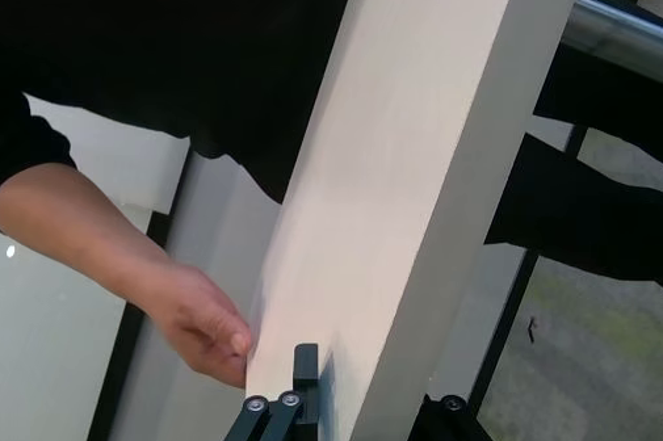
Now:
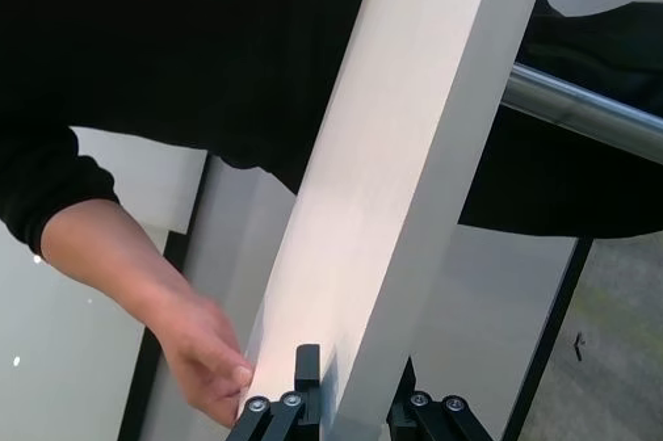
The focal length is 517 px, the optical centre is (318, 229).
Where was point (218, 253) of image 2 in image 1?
[198, 235]
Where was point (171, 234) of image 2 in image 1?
[154, 214]
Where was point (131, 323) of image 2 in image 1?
[109, 306]
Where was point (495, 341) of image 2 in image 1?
[457, 326]
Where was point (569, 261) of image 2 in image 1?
[525, 252]
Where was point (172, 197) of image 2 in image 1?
[156, 180]
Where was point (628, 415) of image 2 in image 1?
[572, 387]
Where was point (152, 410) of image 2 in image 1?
[130, 385]
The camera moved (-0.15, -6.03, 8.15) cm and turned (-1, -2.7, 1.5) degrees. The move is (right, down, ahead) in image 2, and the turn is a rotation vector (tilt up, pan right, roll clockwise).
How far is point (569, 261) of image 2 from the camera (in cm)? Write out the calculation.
In image 1: (525, 252)
Lens distortion: small
Corrected for the turn = (525, 252) rotated by (1, 2.7, -1.5) degrees = (554, 237)
Parallax in y = 237 - 261 = -24 px
Pixels from centre = 237 - 229 = 8 px
Depth = (focal length × move down - pixels from centre × move ahead) / parallax = (517 × (-6.03) - 8 × 8.15) / (-24) = (-3117.51 - 65.2) / (-24) = -3182.71 / (-24) = 132.6 cm
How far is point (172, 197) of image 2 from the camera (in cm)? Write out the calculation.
In image 1: (156, 180)
Lens distortion: small
Corrected for the turn = (156, 180) rotated by (1, 2.7, -1.5) degrees = (181, 175)
Parallax in y = 175 - 197 = -22 px
Pixels from centre = 175 - 229 = -54 px
Depth = (focal length × move down - pixels from centre × move ahead) / parallax = (517 × (-6.03) - (-54) × 8.15) / (-22) = (-3117.51 - (-440.1)) / (-22) = -2677.41 / (-22) = 121.7 cm
